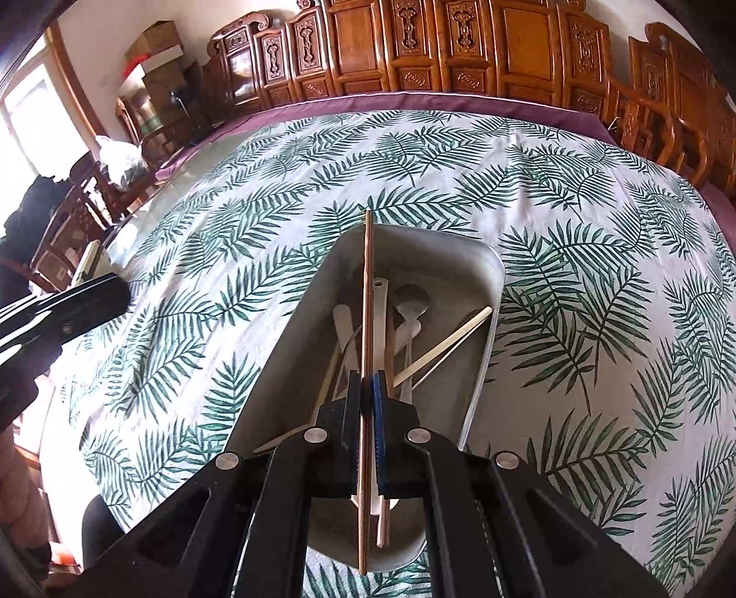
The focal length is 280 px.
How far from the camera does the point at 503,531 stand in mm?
48

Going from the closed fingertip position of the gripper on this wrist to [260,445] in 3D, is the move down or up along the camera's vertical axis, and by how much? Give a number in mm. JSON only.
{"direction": "down", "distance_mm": 52}

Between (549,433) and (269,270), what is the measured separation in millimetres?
292

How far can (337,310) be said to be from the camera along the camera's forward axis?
220 millimetres

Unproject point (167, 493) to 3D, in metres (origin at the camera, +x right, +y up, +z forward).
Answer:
(-0.182, -0.167, 0.171)

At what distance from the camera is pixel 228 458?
0.067 m

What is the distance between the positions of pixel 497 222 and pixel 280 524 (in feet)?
0.966

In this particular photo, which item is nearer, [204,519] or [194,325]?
[204,519]

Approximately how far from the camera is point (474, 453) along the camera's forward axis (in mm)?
159

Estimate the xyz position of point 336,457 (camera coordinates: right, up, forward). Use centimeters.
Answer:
(-0.9, -4.3, 7.5)

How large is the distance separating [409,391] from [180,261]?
35.4 centimetres

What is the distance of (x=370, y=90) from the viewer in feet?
3.152

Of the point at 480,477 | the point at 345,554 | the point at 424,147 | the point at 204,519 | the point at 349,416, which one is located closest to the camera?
the point at 204,519

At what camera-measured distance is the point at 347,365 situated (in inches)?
7.72

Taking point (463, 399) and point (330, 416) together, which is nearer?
point (330, 416)

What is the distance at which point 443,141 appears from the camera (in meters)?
0.372

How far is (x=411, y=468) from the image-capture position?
7.1 cm

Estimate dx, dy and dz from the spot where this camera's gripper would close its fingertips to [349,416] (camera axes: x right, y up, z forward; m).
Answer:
(-0.007, 0.000, -0.037)

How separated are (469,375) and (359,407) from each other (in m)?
0.116

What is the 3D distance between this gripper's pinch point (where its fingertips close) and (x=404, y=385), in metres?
0.055

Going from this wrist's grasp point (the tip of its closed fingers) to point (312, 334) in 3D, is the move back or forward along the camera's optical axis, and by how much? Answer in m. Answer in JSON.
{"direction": "forward", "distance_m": 0.070}

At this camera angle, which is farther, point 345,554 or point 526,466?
point 345,554

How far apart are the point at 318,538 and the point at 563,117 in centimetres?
115.5

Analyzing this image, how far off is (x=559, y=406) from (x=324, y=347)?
0.593ft

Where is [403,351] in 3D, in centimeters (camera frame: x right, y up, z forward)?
(2.6, -2.8, 19.6)

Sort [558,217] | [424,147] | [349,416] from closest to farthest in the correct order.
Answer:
[349,416] → [558,217] → [424,147]

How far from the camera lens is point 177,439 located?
200 millimetres
